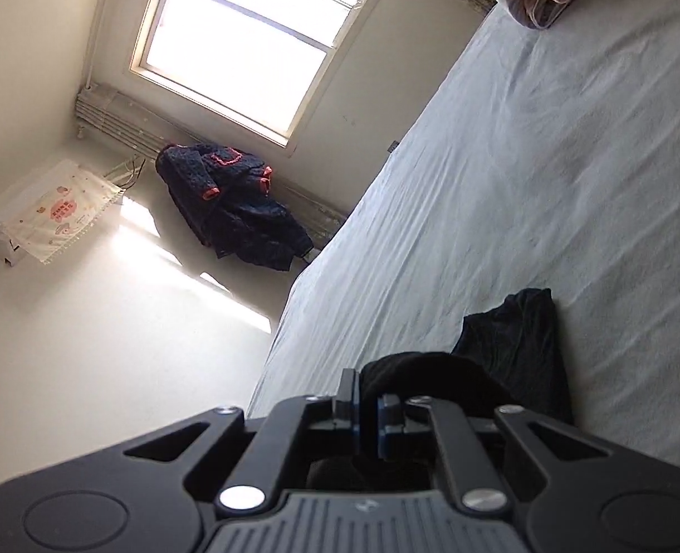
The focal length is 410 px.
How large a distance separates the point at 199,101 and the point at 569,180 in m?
2.737

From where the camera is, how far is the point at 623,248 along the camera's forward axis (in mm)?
218

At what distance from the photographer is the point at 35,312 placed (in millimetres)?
1793

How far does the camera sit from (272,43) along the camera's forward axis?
2.297 m

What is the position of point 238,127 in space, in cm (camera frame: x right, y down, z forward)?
(-68.9, -99.4, 260.6)

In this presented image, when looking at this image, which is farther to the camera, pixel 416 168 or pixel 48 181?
pixel 48 181

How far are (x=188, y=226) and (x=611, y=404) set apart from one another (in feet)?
9.260

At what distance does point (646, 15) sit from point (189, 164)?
2.606 m

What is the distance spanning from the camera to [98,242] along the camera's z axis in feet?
7.503

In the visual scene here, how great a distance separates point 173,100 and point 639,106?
2924mm

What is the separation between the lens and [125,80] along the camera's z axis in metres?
2.502

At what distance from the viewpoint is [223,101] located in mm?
2602

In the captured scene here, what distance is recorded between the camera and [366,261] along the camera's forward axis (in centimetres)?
93.7

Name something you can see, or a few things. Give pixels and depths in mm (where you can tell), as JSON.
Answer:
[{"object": "garment", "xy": [518, 349], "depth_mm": 271}, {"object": "patterned cloth", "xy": [54, 210], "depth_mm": 2055}, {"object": "bright window", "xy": [259, 27]}]

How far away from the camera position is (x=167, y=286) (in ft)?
7.776

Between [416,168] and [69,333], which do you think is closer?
[416,168]

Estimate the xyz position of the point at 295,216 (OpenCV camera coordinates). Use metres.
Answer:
(-0.305, -0.407, 2.797)

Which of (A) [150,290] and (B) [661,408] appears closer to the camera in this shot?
(B) [661,408]
